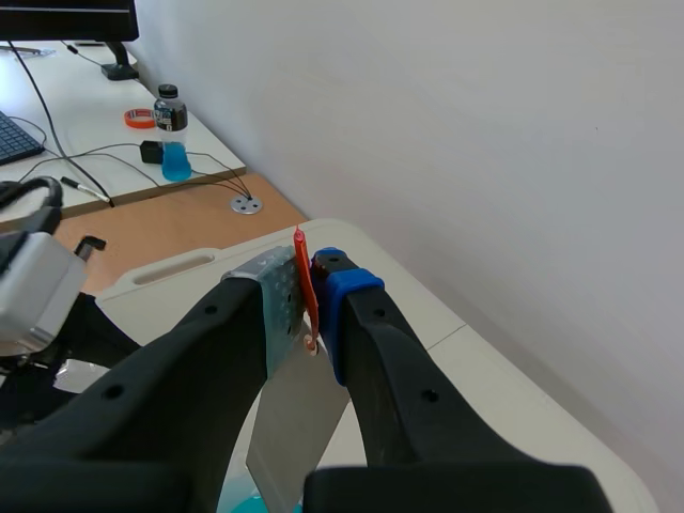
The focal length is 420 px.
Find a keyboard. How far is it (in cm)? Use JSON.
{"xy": [17, 144], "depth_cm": 99.6}
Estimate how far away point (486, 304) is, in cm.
68.0
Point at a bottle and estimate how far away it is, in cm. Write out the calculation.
Pixel: (169, 107)
Edges: (167, 85), (178, 179)
Span in the image = √((178 - 167)² + (179 - 85)²) = 95 px
Actual span ≈ 22.4 cm
Depth = focal length · actual span / span in the image = 420 · 22.4 / 95 = 99.0 cm
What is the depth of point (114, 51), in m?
1.40
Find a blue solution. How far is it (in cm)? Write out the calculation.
Pixel: (176, 170)
Edges: (176, 142), (176, 181)
Span in the image = 181 - 142 = 39 px
Actual span ≈ 9.3 cm
Depth = focal length · actual span / span in the image = 420 · 9.3 / 39 = 100.2 cm
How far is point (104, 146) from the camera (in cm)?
107.5
